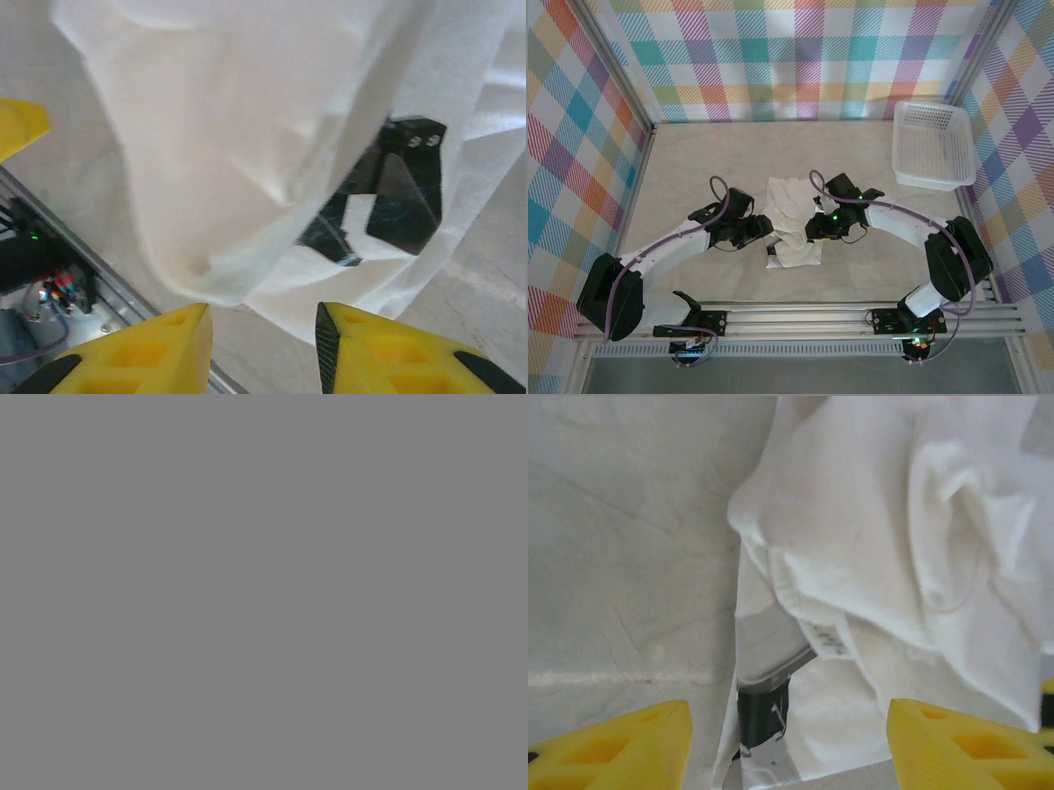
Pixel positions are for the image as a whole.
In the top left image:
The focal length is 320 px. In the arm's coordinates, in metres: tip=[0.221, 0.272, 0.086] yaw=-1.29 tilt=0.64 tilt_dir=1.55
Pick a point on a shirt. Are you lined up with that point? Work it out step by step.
Shirt: at (247, 148)
Spot straight below the gripper: (328, 261)
Gap right in the image ≈ -0.058 m
Gap up in the image ≈ 0.038 m
Image right, in the arm's axes = (cos(yaw), sin(yaw)) = (cos(-1.29), sin(-1.29)) = (0.277, -0.961)
Image up, in the arm's axes = (-sin(yaw), cos(yaw)) = (0.961, 0.277)
Move = gap right × image right + gap up × image up = -0.058 × (0.277, -0.961) + 0.038 × (0.961, 0.277) = (0.020, 0.066) m
Target = tip + move = (0.221, 0.272) + (0.020, 0.066) = (0.241, 0.338) m
Distance to move = √(0.020² + 0.066²) = 0.069 m
Lined up (within 0.02 m)? 0.069 ≥ 0.02, so no
